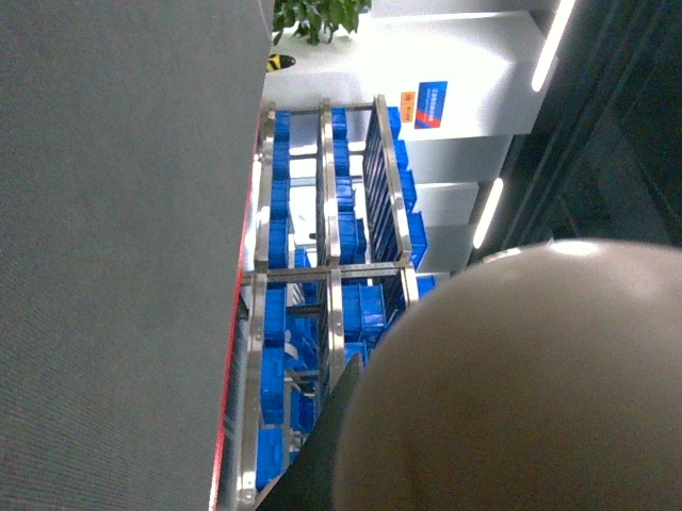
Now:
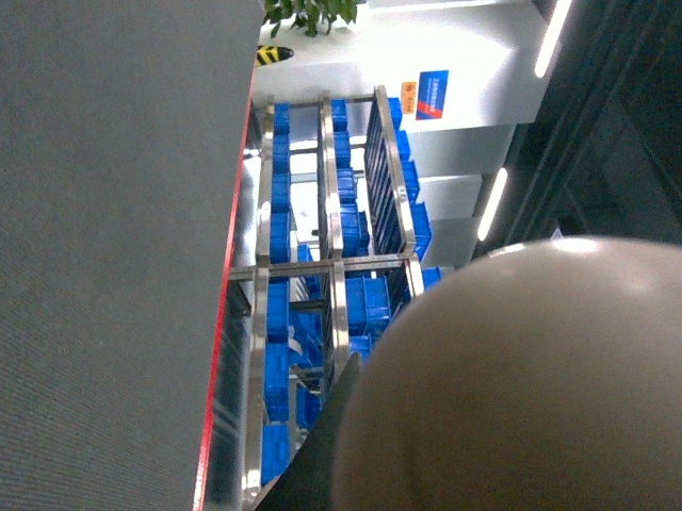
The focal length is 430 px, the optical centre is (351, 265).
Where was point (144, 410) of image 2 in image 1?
[170, 427]
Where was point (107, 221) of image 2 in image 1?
[144, 270]
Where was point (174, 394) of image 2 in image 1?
[192, 411]
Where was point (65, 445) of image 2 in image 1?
[115, 460]
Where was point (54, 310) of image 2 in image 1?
[108, 351]
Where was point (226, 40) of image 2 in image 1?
[237, 78]
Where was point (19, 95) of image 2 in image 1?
[86, 179]
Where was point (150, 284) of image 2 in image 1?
[175, 318]
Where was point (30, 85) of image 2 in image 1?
[93, 169]
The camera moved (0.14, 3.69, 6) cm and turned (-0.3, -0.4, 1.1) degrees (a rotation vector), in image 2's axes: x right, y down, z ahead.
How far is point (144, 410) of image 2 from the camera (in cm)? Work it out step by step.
In image 1: (170, 427)
Lens distortion: small
With the camera's turn undone = (170, 427) rotated by (0.3, 0.4, -1.1) degrees = (177, 427)
Parallax in x = 177 - 144 = 33 px
Pixels from centre = 177 - 351 = -174 px
Depth = (focal length * move right - pixels from centre * move ahead) / parallax = (430 * 0.14 - (-174) * 6) / 33 = (60.2 - (-1044)) / 33 = 1104.2 / 33 = 33.5 cm
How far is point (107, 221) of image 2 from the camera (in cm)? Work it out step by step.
In image 1: (144, 270)
Lens distortion: small
With the camera's turn undone = (144, 270) rotated by (0.3, 0.4, -1.1) degrees = (148, 272)
Parallax in y = 272 - 221 = 51 px
Pixels from centre = 272 - 265 = 7 px
Depth = (focal length * move down - pixels from centre * move ahead) / parallax = (430 * 3.69 - 7 * 6) / 51 = (1586.7 - 42) / 51 = 1544.7 / 51 = 30.3 cm
